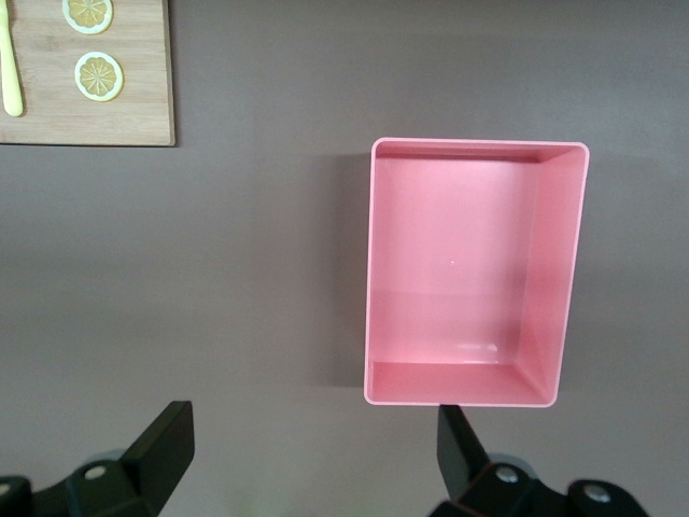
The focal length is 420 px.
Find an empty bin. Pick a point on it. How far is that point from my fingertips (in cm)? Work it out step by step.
Where the fingertips would meet: pixel (319, 411), depth: about 16.4 cm
Empty bin: pixel (554, 270), depth: about 51.3 cm
Forward = object depth - fingertip depth = 51.3 - 16.4 = 34.9 cm
Right of the fingertips: about 26.8 cm
Down from the fingertips: about -4.7 cm
Total distance = sqrt(forward^2 + right^2 + down^2) = sqrt(34.9^2 + 26.8^2 + (-4.7)^2) = 44.3 cm
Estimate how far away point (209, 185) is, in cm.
56.4
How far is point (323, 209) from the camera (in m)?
0.570
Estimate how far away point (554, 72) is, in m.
0.532
